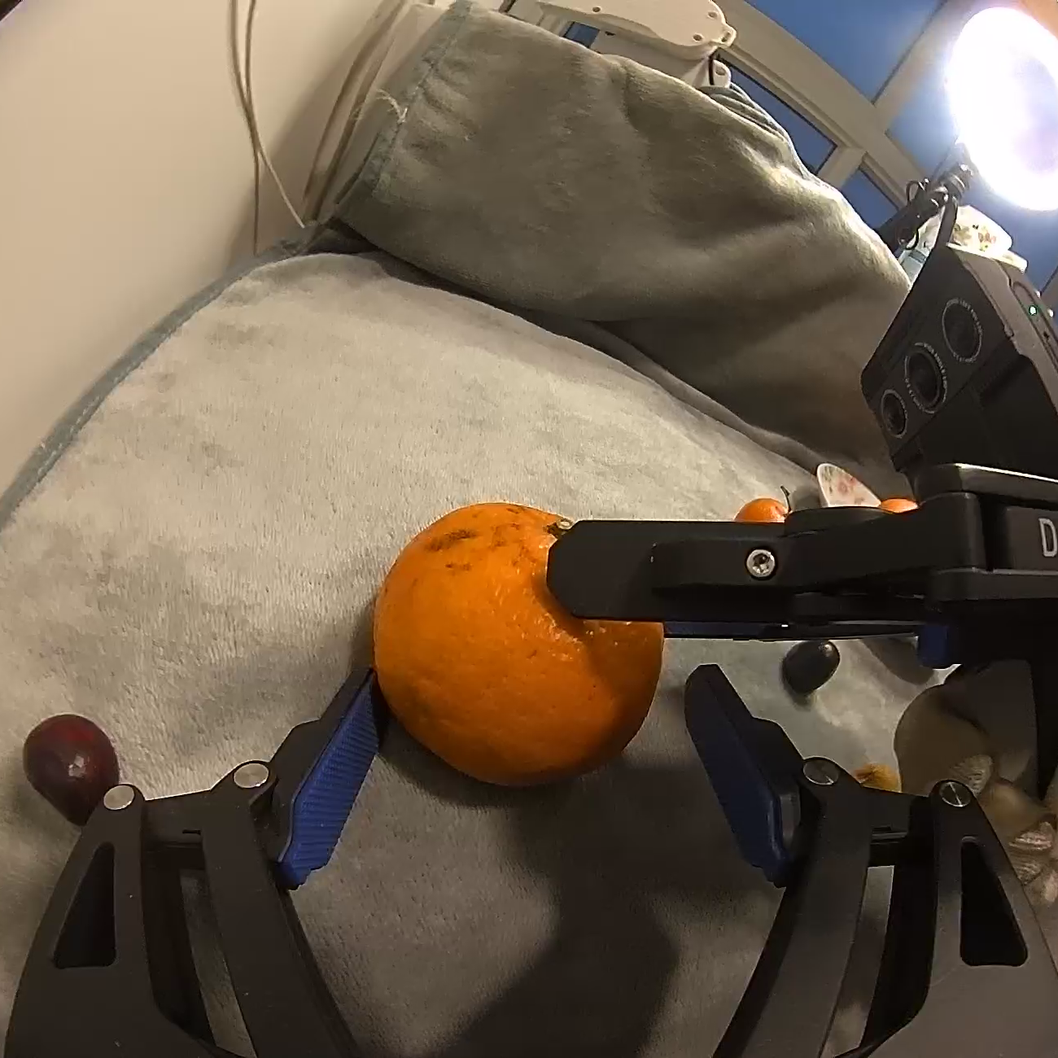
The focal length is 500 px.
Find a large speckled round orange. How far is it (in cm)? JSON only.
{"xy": [518, 692], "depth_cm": 9.1}
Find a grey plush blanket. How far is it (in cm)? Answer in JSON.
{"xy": [175, 578], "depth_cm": 10.5}
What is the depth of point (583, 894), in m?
0.102
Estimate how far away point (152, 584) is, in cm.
10.0
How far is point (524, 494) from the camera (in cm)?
19.3
